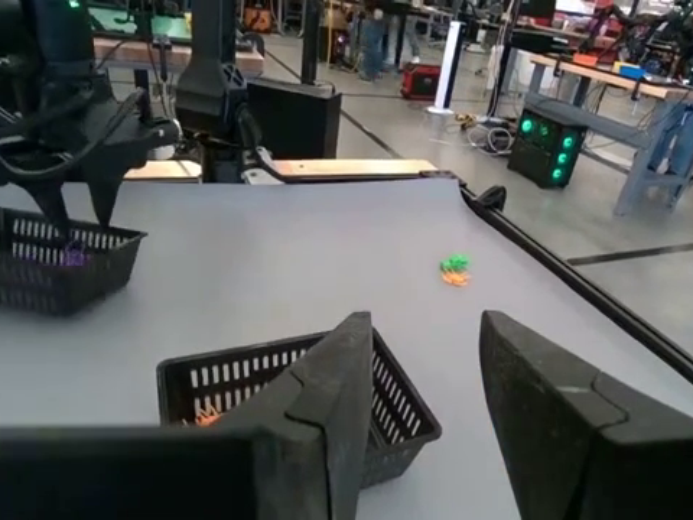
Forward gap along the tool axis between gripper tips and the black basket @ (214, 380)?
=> Roughly 17.3 cm
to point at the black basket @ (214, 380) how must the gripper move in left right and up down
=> Left by 12.6 cm and down by 13.6 cm
